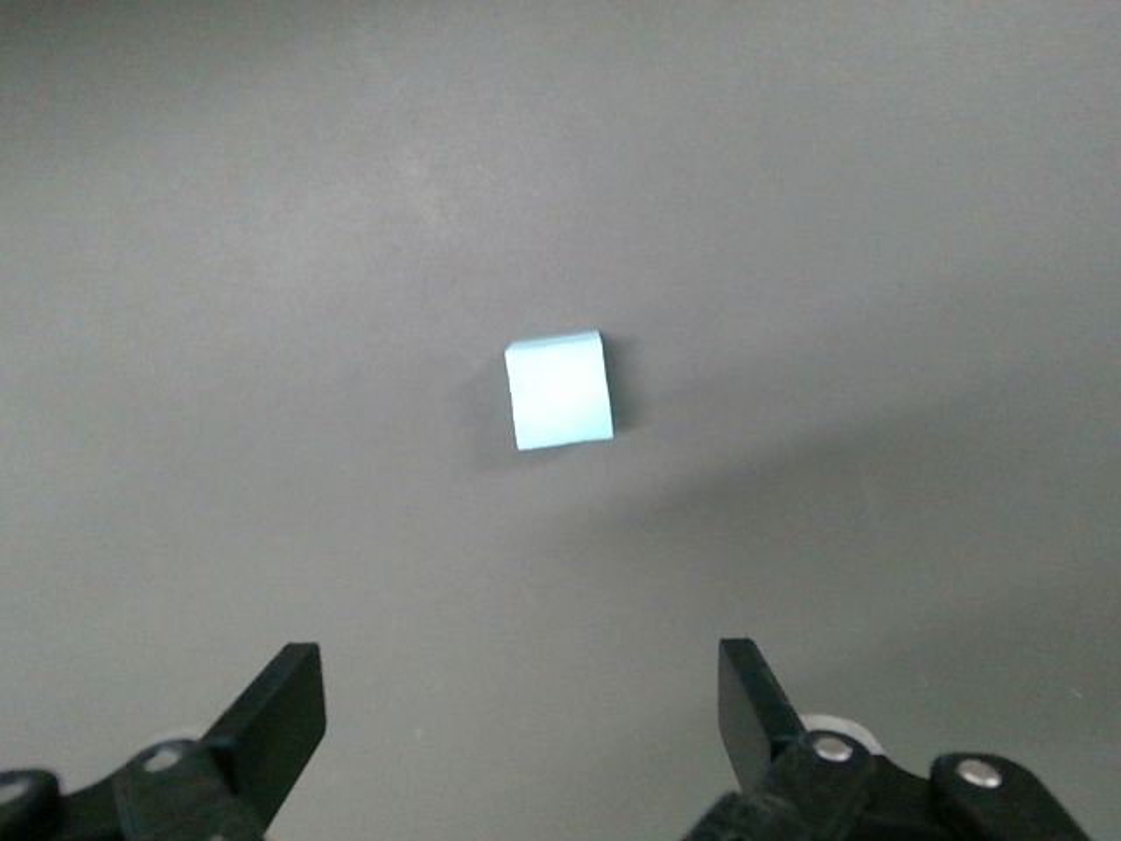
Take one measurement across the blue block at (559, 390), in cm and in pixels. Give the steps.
Actual span ≈ 5.7 cm
Endpoints: (512, 397), (607, 384)
Apparent span = √((607 - 512)² + (397 - 384)²) = 96 px
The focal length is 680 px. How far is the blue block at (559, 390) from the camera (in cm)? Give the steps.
Distance = focal length · actual span / apparent span = 680 · 5.7 / 96 = 40.4 cm
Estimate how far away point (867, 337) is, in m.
0.45
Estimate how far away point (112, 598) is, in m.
0.49
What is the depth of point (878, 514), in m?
0.48
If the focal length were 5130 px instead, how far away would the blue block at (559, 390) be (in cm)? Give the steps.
Distance = focal length · actual span / apparent span = 5130 · 5.7 / 96 = 304.6 cm
